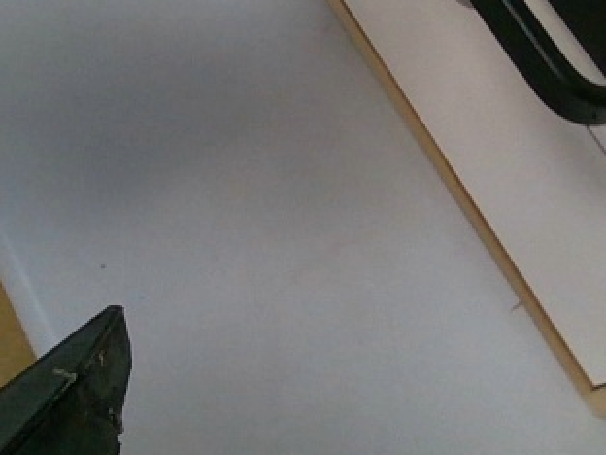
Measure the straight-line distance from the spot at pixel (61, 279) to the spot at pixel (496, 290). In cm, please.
18.9 centimetres.

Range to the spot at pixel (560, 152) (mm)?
268 millimetres.

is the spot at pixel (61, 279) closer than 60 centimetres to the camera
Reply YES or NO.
YES.

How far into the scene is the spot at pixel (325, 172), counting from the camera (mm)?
363 millimetres.

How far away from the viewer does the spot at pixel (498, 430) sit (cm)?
33.1 centimetres.

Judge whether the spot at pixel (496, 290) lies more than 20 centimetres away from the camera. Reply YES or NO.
YES.

